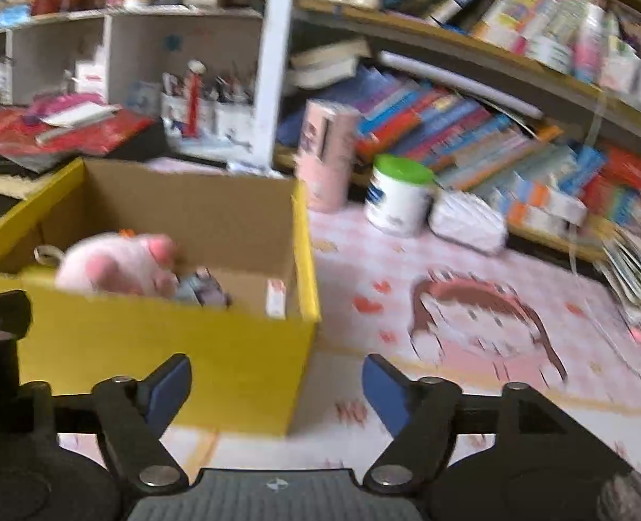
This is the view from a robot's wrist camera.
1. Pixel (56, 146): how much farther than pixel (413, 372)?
~18.8 cm
